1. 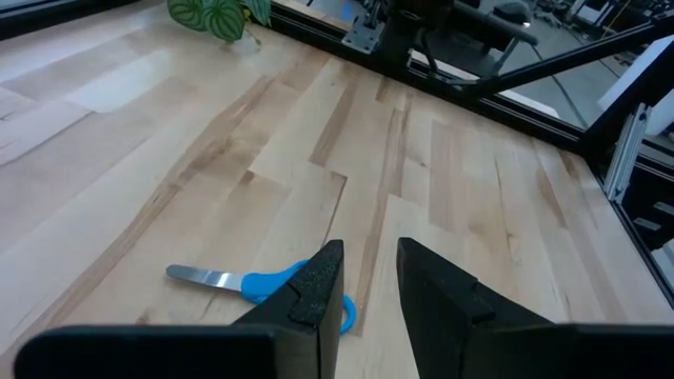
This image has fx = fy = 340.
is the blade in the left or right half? left
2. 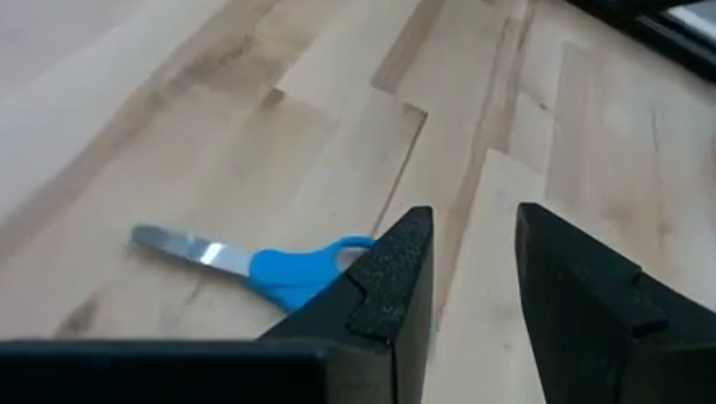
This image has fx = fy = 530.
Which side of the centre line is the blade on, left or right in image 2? left
